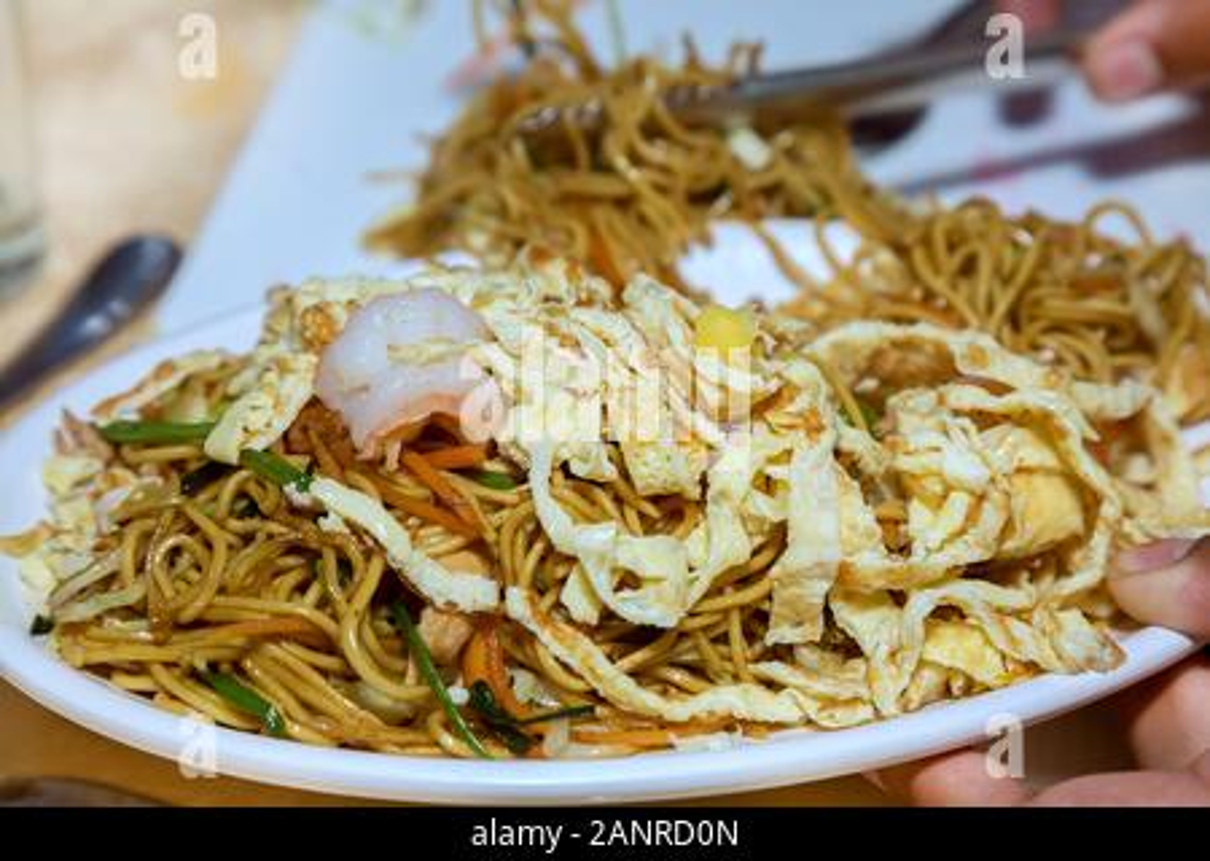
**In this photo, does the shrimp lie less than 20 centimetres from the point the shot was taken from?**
No.

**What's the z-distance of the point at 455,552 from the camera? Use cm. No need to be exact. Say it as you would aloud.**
Forty-five centimetres.

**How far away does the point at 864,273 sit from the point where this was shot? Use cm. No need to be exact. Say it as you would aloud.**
Fifty-seven centimetres.

